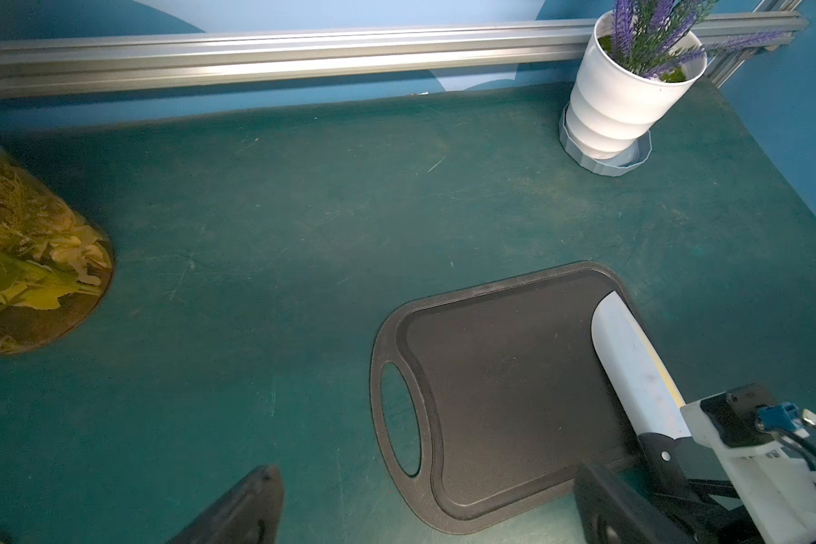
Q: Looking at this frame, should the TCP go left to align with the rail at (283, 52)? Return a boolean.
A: true
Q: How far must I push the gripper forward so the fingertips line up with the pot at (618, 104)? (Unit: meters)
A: 0.330
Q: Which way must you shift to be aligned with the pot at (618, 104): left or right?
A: right
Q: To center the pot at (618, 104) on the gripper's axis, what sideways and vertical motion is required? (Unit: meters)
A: 0.212 right, then 0.106 up
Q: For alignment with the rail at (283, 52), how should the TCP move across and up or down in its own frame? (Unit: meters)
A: 0.159 left, then 0.152 up
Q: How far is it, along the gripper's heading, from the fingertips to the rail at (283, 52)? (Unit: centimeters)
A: 34.3
